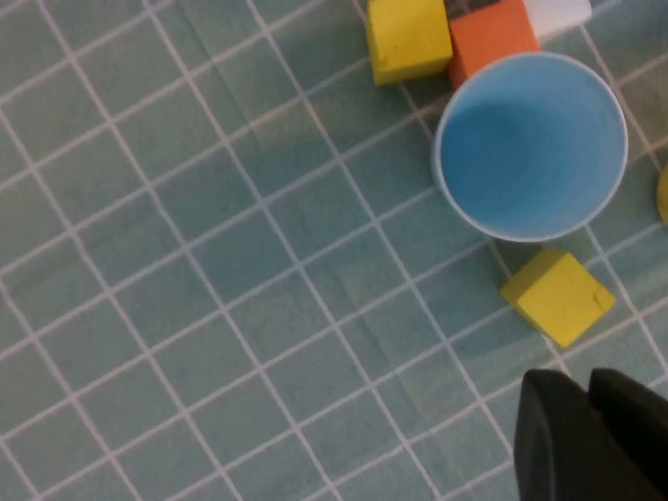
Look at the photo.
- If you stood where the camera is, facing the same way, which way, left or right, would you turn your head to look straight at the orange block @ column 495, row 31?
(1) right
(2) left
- 1
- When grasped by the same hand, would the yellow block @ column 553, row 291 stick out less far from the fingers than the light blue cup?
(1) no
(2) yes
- 2
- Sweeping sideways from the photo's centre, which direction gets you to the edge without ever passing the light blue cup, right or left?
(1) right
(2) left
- 2
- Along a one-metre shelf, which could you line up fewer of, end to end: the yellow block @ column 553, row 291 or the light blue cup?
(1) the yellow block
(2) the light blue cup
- 2
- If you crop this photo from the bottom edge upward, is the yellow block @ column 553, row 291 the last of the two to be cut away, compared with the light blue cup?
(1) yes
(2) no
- 2
